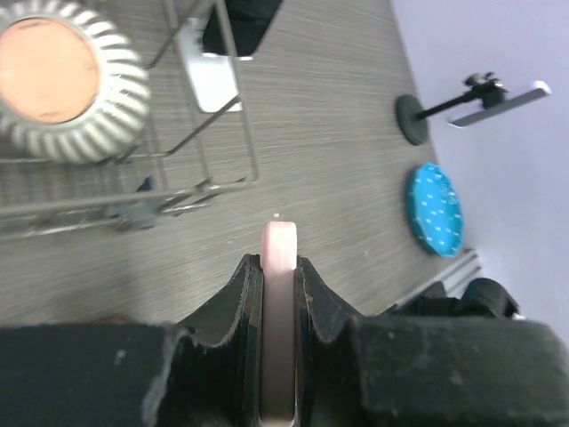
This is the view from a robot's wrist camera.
Query: Would you say the point at 499,195 lies more than 40 centimetres from where the camera is? Answer yes or no.
Result: yes
Query: Please tell me the depth of the point at 72,307 as seen from the camera.
Result: 29.0 centimetres, roughly.
Query: Tell me the distance between the point at 308,136 and the point at 499,195.
Result: Roughly 49.8 centimetres.
Query: depth of the point at 119,340
Result: Its depth is about 3.2 centimetres.
Query: What's the depth of the point at 160,140 in this frame?
Result: 37.0 centimetres, roughly.
Query: Is the point at 51,29 nearer the camera than the point at 372,203, or is it the reverse?
Result: Looks like the point at 51,29.
Query: How far is the point at 308,136 from me, looking through this camera?
Result: Around 52.5 centimetres.
Query: What's the spatial distance between the point at 119,340 and the point at 160,140?
Result: Around 36.8 centimetres.
